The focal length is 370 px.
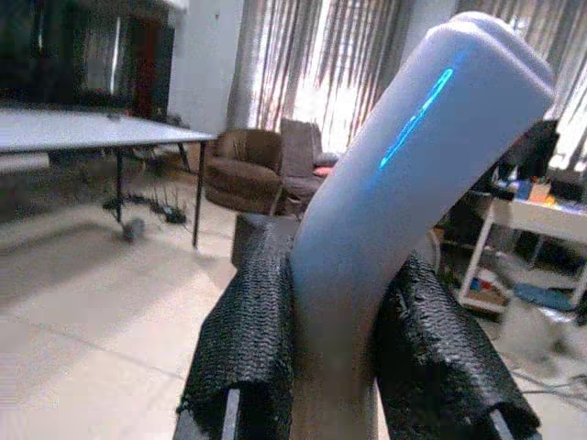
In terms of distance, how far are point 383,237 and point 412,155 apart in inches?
0.60

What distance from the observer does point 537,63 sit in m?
0.066

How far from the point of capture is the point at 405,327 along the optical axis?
6.6 cm

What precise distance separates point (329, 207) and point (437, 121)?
0.94 inches

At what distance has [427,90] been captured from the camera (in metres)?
0.065

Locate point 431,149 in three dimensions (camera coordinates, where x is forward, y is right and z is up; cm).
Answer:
(6.5, 2.4, 1.2)

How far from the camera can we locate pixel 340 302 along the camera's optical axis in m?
0.070

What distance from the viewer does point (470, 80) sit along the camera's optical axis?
6.3 cm

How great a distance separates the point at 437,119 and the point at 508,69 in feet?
0.045

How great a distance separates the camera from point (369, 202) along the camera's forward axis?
6.7cm

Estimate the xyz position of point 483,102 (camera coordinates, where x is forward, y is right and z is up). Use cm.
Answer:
(6.3, 3.2, 1.9)

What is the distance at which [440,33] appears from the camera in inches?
2.61

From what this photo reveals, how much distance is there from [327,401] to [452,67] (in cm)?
6.9

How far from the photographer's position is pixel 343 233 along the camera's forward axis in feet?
0.223

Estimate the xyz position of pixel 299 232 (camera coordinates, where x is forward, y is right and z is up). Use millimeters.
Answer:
(76, 1, -3)

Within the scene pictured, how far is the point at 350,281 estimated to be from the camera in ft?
0.226
